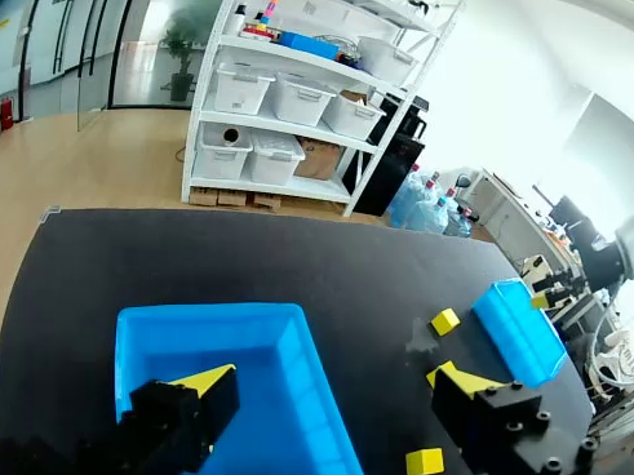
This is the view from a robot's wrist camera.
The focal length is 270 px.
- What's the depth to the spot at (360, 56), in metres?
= 1.324
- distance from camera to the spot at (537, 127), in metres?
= 2.280
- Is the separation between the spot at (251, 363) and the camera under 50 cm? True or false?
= True.
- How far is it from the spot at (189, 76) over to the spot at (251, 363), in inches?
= 119.3
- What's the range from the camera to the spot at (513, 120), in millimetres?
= 2236
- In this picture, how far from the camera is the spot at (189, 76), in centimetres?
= 227.5
